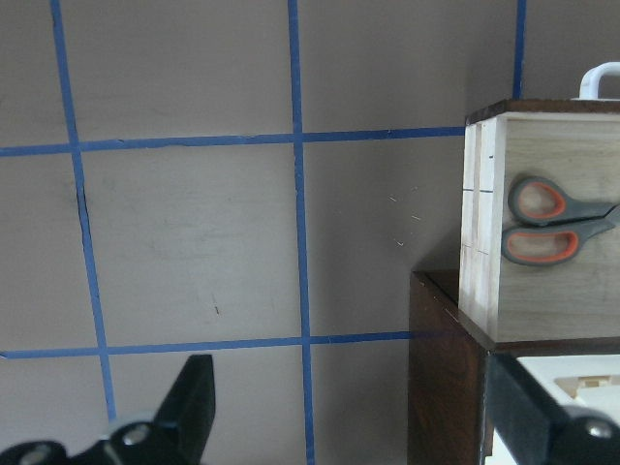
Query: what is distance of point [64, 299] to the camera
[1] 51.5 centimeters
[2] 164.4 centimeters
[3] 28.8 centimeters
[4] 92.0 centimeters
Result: 1
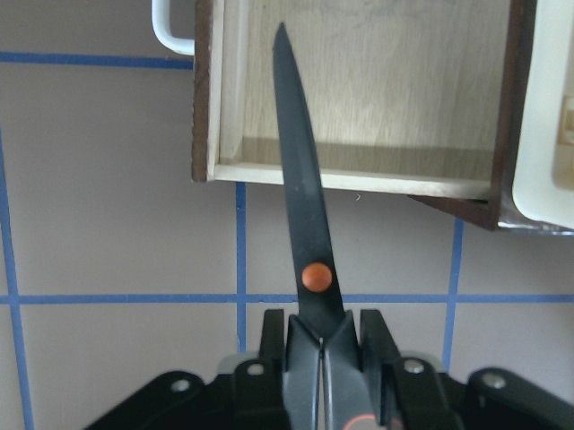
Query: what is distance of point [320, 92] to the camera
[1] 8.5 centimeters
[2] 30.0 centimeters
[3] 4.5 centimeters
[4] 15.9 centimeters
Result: 2
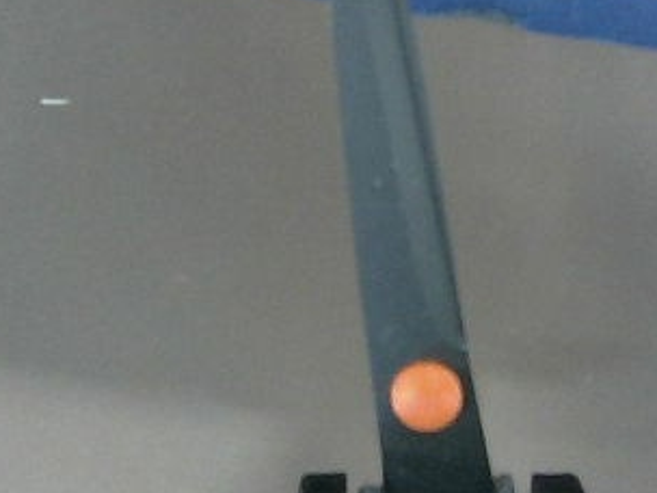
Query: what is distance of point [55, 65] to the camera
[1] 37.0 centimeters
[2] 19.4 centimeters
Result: 2
